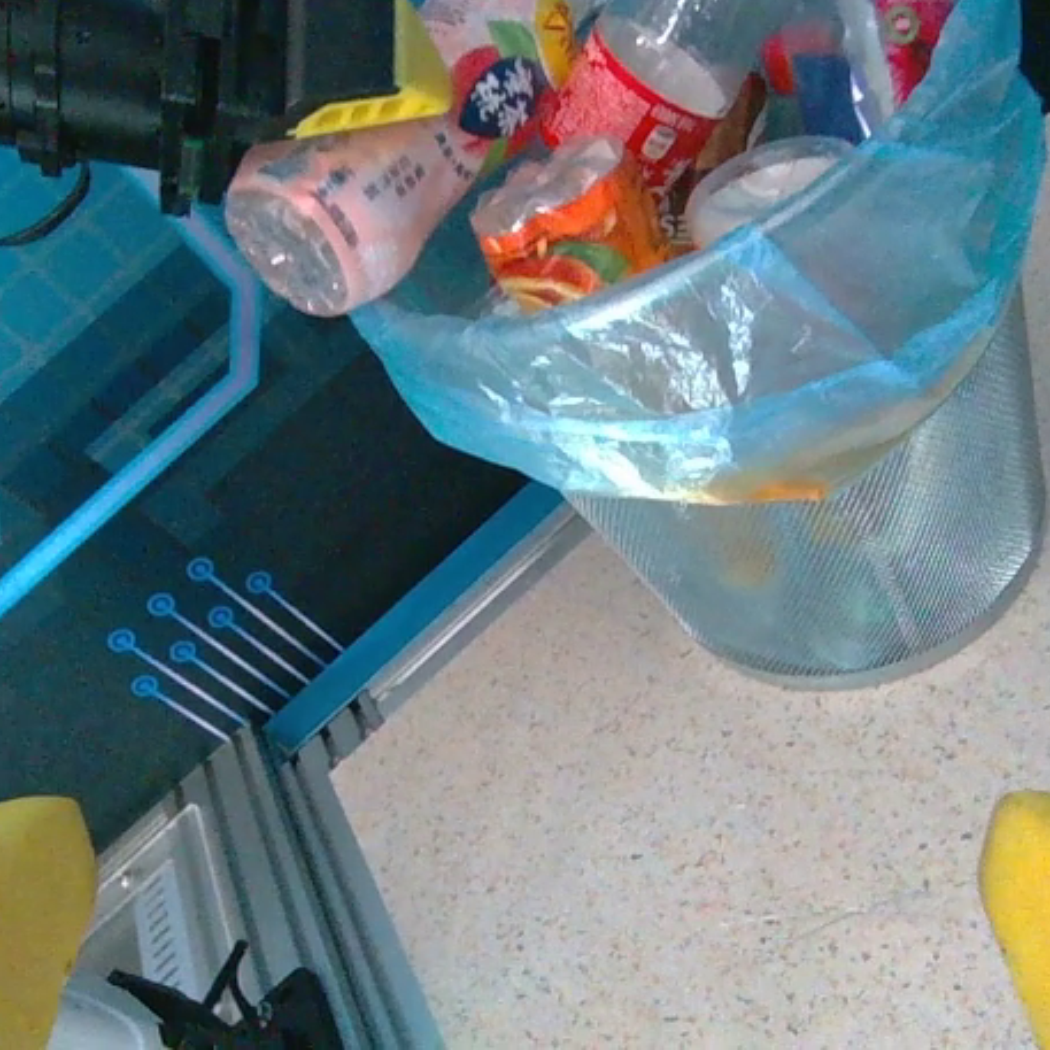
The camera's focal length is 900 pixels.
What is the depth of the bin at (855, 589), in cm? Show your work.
Actual size ≈ 18.5 cm
Opposite edges: (675, 614), (1036, 449)
Size in pixels = √((1036 − 675)² + (614 − 449)²) = 397 px
Distance from the camera = focal length × actual size / size in pixels = 900 × 18.5 / 397 = 41.9 cm
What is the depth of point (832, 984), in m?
0.38
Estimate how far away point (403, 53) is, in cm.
29.0
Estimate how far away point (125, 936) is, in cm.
61.9
